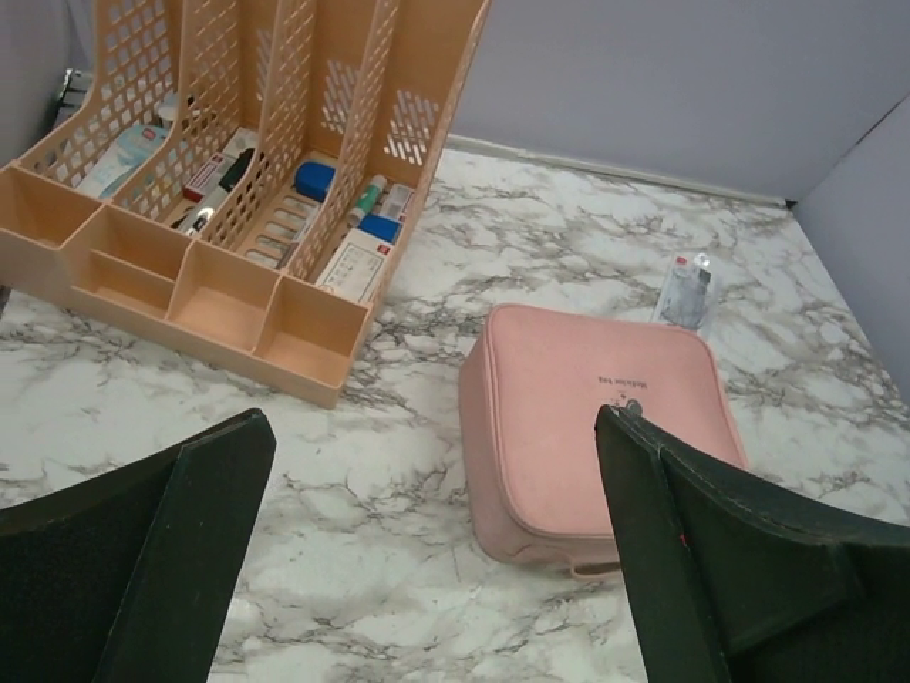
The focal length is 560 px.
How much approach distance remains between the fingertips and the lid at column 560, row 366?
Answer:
23 centimetres
